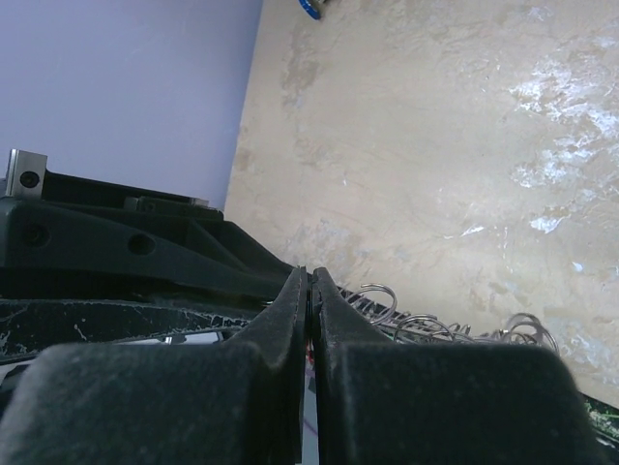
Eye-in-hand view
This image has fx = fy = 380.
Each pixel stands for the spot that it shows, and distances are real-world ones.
Distance between pixel (542,220) and pixel (114,168) please
0.605 metres
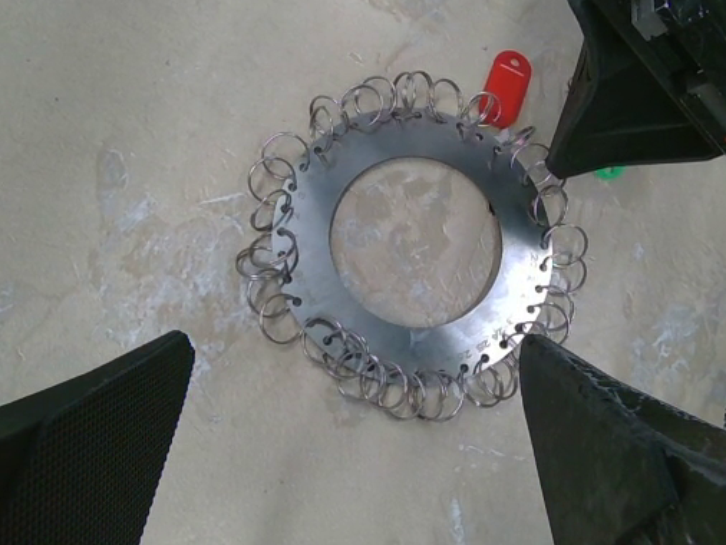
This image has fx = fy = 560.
Distance between pixel (393,230) and pixel (56,534) please
0.207 metres
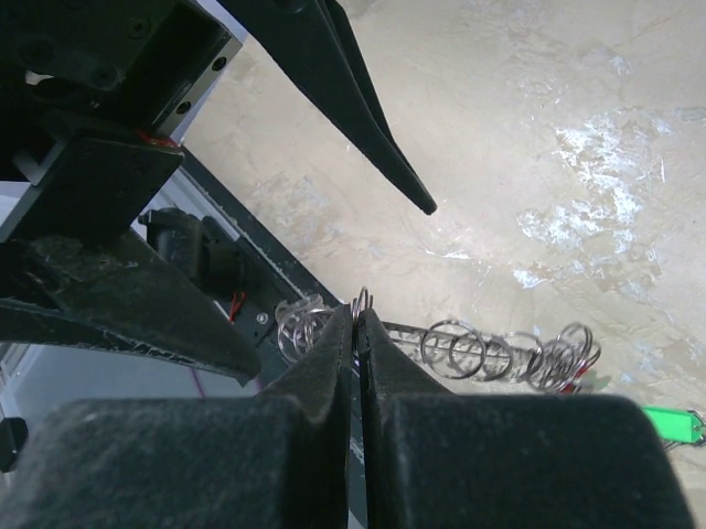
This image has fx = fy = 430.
Distance between pixel (595,177) and pixel (516,344) please
0.165 metres
